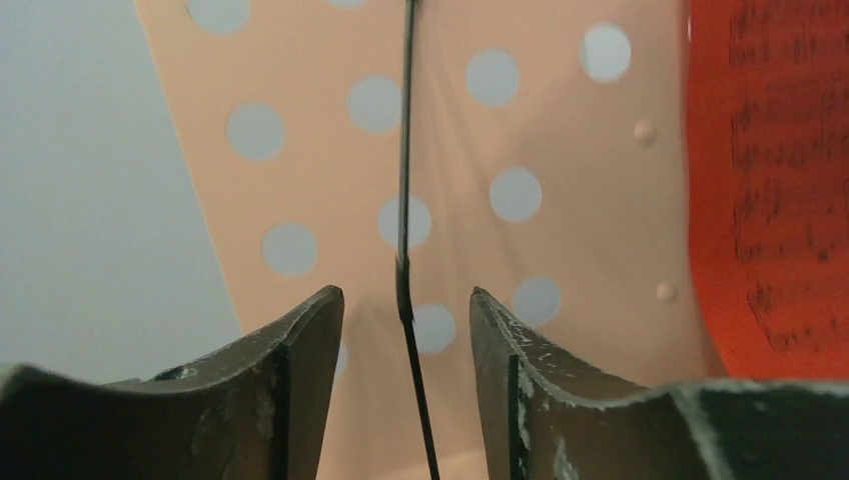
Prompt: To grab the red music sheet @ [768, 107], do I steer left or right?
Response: Right, no doubt.

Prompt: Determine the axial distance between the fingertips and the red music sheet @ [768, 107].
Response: Still 2.4 inches.

